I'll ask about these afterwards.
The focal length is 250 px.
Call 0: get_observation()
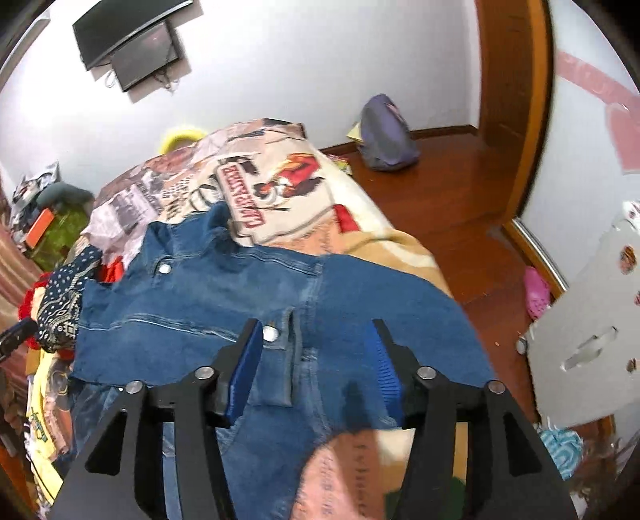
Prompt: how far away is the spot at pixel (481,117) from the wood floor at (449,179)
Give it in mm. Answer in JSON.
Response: {"estimate_mm": 803}

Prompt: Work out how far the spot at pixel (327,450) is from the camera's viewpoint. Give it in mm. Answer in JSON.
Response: {"estimate_mm": 173}

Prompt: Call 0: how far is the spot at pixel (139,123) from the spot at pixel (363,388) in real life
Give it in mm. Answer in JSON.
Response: {"estimate_mm": 1690}

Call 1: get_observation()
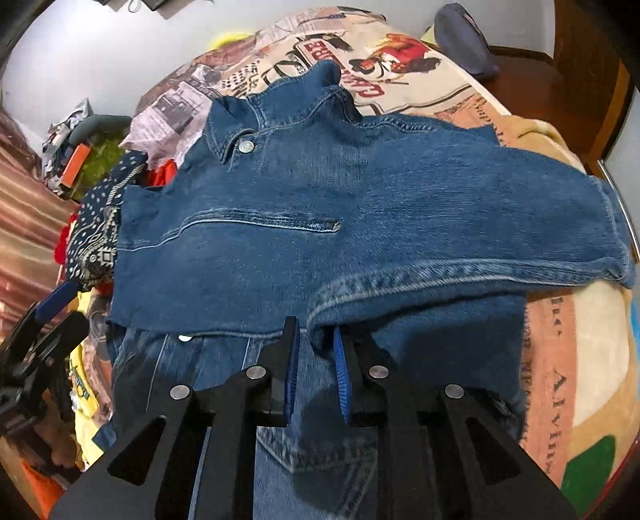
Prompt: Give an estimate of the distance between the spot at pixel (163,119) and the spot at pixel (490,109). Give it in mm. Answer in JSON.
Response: {"estimate_mm": 654}

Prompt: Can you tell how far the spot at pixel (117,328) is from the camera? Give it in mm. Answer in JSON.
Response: {"estimate_mm": 257}

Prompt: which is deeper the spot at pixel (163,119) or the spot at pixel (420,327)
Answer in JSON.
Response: {"estimate": "spot at pixel (163,119)"}

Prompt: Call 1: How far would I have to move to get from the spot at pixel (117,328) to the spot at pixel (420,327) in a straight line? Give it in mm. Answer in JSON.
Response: {"estimate_mm": 364}

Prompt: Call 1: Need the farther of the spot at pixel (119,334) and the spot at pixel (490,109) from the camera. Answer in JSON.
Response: {"estimate": "spot at pixel (119,334)"}

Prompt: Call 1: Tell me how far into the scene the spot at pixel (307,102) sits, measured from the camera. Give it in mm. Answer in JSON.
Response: {"estimate_mm": 225}

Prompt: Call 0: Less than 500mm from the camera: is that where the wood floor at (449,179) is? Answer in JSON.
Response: {"estimate": false}

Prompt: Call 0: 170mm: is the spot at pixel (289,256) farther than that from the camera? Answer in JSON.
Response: {"estimate": true}

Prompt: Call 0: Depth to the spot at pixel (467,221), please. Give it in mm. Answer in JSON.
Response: {"estimate_mm": 972}

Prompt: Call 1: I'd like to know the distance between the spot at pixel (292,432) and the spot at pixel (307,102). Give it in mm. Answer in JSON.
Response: {"estimate_mm": 291}

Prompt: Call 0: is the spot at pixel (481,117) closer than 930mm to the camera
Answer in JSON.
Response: {"estimate": false}

